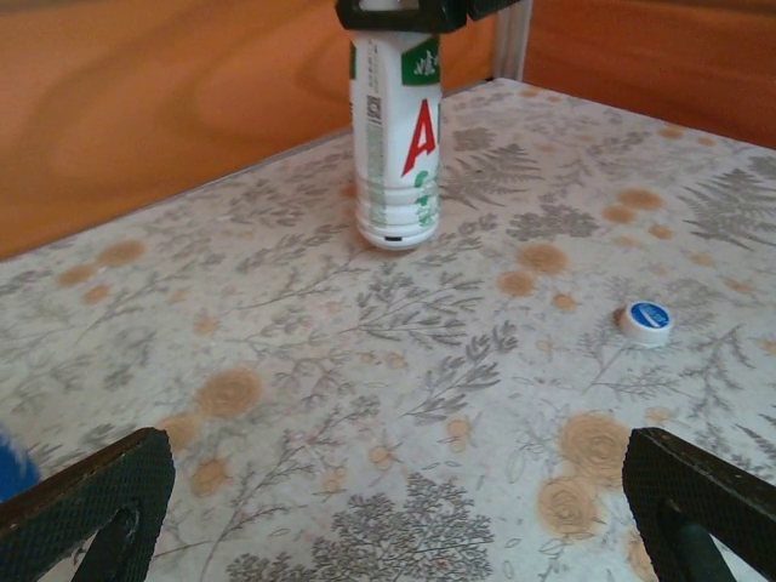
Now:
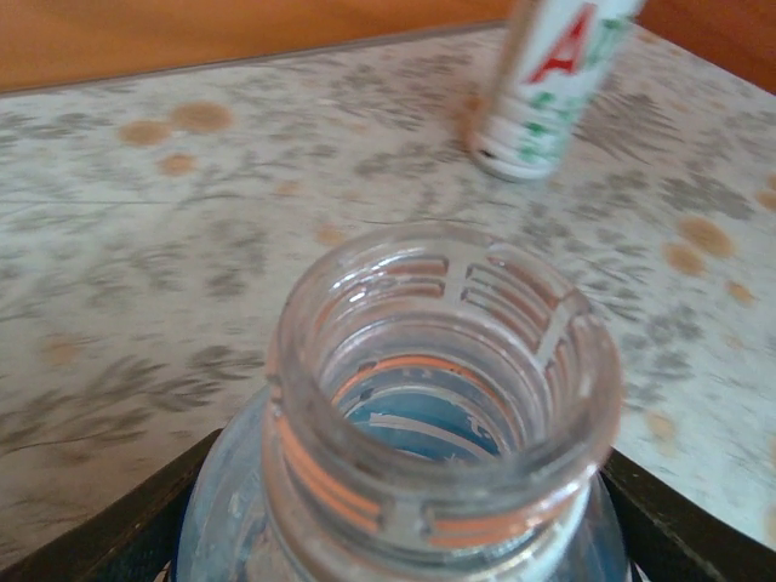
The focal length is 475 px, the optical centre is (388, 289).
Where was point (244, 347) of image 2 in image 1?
[122, 422]
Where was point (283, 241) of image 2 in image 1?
[167, 337]
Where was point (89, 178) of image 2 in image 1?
[29, 318]
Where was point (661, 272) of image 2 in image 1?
[491, 298]
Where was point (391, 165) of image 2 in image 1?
[266, 258]
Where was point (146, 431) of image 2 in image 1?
hidden
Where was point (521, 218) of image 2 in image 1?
[371, 278]
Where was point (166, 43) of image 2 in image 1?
[104, 200]
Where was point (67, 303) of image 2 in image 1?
out of view
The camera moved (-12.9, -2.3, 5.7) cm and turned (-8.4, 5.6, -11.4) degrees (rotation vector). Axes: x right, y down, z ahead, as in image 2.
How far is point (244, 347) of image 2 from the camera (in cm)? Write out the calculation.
In image 1: (122, 422)
Lens distortion: small
Without the rotation = (122, 422) rotated by (8.4, -5.6, 11.4) degrees = (49, 294)
Disparity in x = 49 − 244 = -195 px
Pixels from centre = 49 − 388 = -339 px
Depth = (focal length × move right − pixels from centre × move ahead) ÷ disparity = (475 × (-12.9) − (-339) × 5.7) ÷ (-195) = (-6127.5 − (-1932.3)) ÷ (-195) = -4195.2 ÷ (-195) = 21.5 cm
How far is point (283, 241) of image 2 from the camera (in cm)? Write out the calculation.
In image 1: (167, 337)
Lens distortion: small
Without the rotation = (167, 337) rotated by (8.4, -5.6, 11.4) degrees = (109, 216)
Disparity in x = 109 − 283 = -174 px
Pixels from centre = 109 − 388 = -279 px
Depth = (focal length × move right − pixels from centre × move ahead) ÷ disparity = (475 × (-12.9) − (-279) × 5.7) ÷ (-174) = (-6127.5 − (-1590.3)) ÷ (-174) = -4537.2 ÷ (-174) = 26.1 cm
